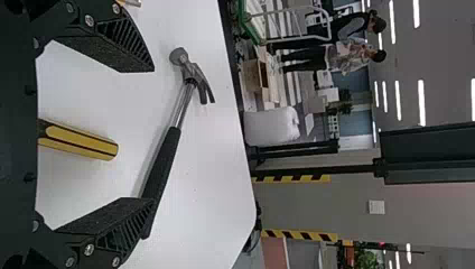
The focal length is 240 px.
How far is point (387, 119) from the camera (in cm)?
945.1
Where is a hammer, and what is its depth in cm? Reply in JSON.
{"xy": [195, 82], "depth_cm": 36.4}
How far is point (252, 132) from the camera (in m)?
2.445
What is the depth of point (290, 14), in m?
6.109
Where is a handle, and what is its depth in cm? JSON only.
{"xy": [157, 179], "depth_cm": 27.7}
